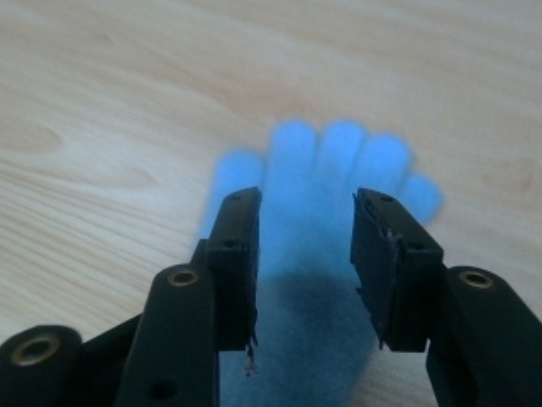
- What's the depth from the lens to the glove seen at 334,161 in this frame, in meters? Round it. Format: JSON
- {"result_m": 0.15}
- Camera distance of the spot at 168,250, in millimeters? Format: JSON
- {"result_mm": 140}
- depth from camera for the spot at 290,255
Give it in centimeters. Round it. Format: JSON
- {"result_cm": 12}
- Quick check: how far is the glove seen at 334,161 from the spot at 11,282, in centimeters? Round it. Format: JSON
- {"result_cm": 13}
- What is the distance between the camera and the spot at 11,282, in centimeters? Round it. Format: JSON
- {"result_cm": 13}
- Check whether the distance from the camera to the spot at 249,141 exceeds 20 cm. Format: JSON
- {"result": false}
